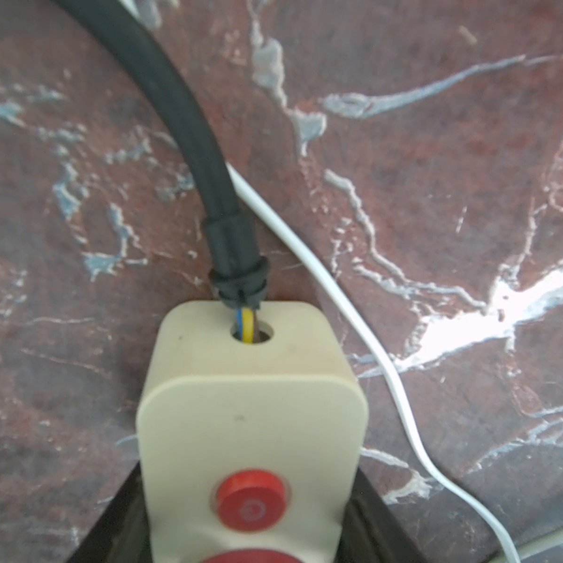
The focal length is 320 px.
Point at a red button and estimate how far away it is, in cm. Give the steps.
Pixel: (249, 498)
Edges: (214, 503), (287, 498)
Size in pixels = sqrt((287 - 214)^2 + (503 - 498)^2) = 73 px
Physical size: about 1.5 cm
Distance from the camera = focal length * physical size / size in pixels = 320 * 1.5 / 73 = 6.6 cm
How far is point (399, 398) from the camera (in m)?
0.104
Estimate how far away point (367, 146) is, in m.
0.073
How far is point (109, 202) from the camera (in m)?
0.071
